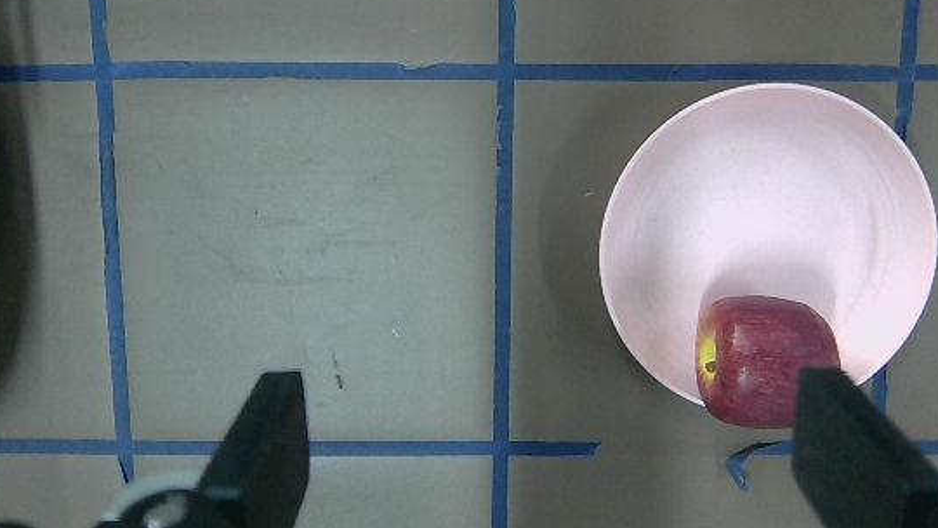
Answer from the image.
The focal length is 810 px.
As the wrist camera sees it, which direction, right or left, brings the gripper toward contact with the apple?
A. left
B. right
B. right
To close the horizontal gap between the apple and the gripper by moving only the gripper, should it be shifted right or left?
A. right
B. left
A. right
